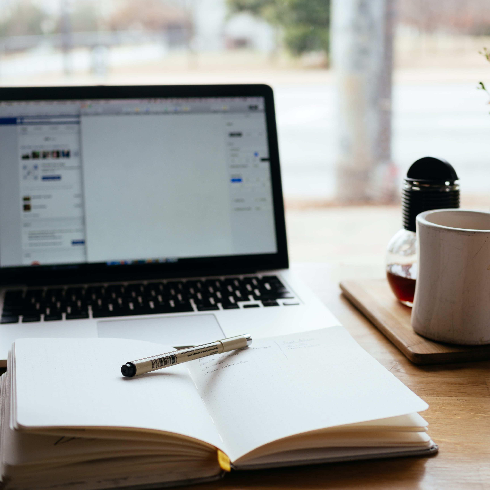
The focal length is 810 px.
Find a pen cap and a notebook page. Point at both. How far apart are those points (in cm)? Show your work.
Pen cap: at (236, 342), depth ≈ 59.6 cm
Notebook page: at (297, 387), depth ≈ 54.0 cm
Difference in the image plane ≈ 4.7 cm
Depth difference = 59.6 - 54.0 = 5.6 cm
Total distance = sqrt(difference in the image plane^2 + depth difference^2) = sqrt(4.7^2 + 5.6^2) = 7.3 cm
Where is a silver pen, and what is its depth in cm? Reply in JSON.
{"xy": [183, 355], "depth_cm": 56.5}
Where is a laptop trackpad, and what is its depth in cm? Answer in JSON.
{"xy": [165, 329], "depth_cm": 66.7}
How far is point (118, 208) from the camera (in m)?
0.78
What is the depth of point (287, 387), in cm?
54.2
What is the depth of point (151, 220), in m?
0.78
